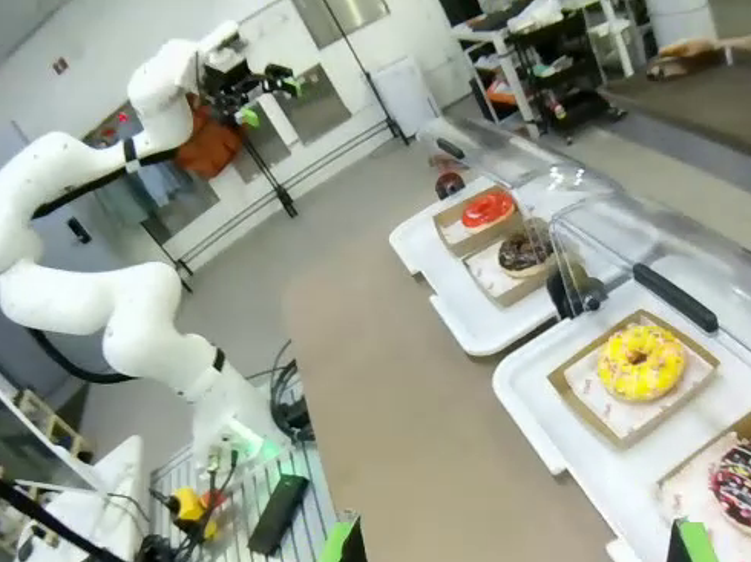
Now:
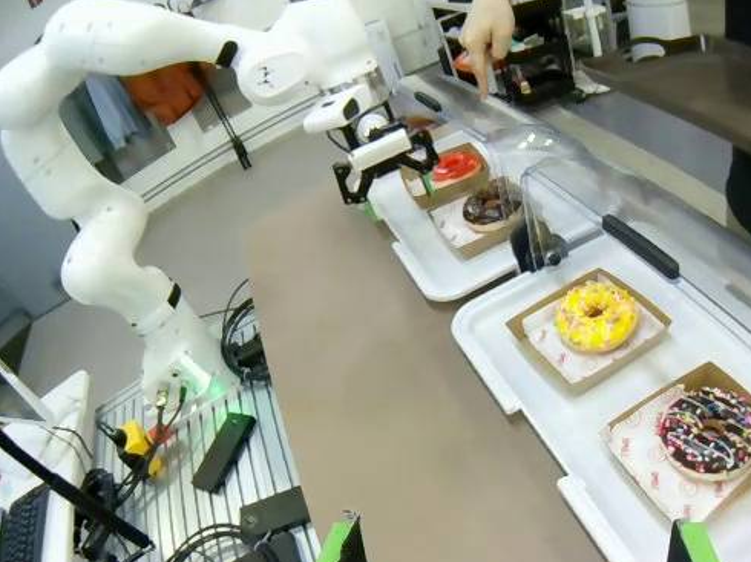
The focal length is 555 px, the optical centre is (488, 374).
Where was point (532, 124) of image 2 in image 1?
[560, 163]
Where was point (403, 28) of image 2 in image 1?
[433, 62]
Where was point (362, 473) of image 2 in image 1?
[409, 541]
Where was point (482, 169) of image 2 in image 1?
[514, 211]
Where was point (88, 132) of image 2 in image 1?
[130, 193]
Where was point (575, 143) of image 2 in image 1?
[606, 178]
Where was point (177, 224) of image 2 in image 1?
[227, 276]
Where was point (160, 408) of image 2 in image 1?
[212, 472]
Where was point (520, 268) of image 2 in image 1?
[559, 315]
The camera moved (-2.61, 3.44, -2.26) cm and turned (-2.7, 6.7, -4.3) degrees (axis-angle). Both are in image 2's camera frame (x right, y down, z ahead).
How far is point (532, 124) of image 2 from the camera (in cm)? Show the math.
Same point in image 1: (560, 163)
Lens distortion: too large to triangulate
Depth by eye ~ 64.1 cm
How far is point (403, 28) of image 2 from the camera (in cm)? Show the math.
Same point in image 1: (433, 62)
Lens distortion: too large to triangulate
Depth by eye ~ 360.9 cm
